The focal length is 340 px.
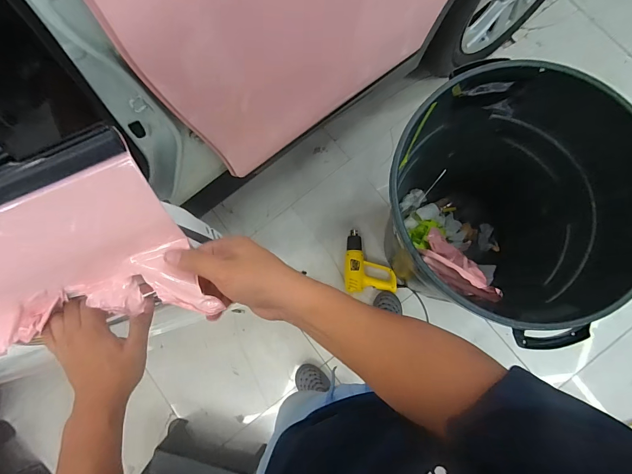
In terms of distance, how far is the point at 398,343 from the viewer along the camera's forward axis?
1.023ft

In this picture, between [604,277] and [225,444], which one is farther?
[225,444]

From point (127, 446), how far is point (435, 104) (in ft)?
5.11

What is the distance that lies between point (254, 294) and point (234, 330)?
1108 millimetres

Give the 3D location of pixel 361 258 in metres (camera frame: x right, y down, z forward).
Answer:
(0.176, 0.084, 1.282)

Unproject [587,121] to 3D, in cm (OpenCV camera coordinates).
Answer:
(64.2, -27.2, 78.1)

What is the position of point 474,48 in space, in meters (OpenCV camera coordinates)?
(0.610, -0.722, 1.298)

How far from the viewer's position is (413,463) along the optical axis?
292 mm

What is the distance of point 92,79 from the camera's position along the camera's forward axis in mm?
665

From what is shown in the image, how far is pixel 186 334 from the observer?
1.35 metres

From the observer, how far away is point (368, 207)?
137.2 cm

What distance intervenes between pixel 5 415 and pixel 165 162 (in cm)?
129.2

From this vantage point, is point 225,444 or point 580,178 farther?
point 225,444

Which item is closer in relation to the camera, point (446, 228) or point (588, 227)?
point (588, 227)

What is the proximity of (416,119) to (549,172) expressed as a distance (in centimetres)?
45.6

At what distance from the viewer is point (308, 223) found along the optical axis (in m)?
1.40

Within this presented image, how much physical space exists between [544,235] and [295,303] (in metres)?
0.99

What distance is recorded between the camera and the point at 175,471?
1122 millimetres

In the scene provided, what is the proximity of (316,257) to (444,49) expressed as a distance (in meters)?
0.88

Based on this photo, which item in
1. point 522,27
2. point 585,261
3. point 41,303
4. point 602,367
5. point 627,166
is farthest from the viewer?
point 522,27

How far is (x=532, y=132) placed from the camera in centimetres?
89.9

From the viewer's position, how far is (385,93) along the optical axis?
1.31 m

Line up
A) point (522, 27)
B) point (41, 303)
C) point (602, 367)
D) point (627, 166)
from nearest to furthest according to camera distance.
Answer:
1. point (41, 303)
2. point (627, 166)
3. point (602, 367)
4. point (522, 27)
